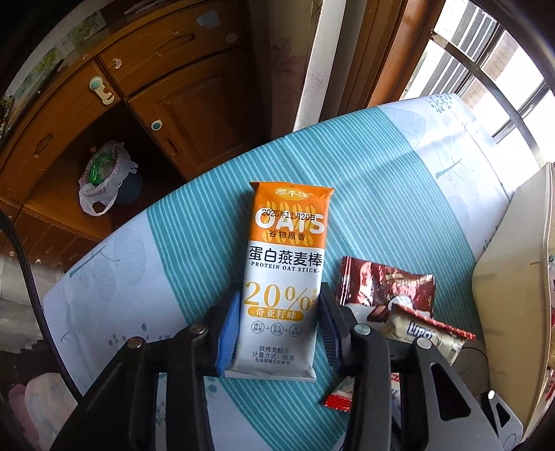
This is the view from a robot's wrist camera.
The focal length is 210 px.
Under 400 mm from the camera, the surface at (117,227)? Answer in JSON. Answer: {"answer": false}
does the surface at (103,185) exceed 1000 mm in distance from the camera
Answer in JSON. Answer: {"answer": false}
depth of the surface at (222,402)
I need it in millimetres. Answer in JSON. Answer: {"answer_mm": 111}
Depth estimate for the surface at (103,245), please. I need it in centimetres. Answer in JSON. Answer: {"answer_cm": 13.9}
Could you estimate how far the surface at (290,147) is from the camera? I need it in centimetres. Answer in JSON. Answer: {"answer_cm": 15.4}
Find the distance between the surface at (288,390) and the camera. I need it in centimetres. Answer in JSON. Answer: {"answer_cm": 11.4}
